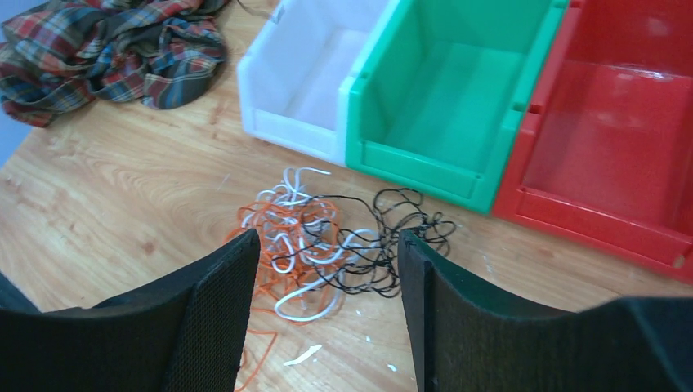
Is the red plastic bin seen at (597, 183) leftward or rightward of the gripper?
Right.
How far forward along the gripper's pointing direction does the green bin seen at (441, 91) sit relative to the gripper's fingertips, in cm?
That'd be 20.9 cm.
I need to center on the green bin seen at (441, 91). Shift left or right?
That's right.
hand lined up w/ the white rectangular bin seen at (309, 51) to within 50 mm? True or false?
False
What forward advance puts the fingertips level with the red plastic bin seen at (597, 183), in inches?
About 3.7 in.
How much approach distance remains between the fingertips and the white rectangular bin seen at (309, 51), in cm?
Around 28.4 cm to go.
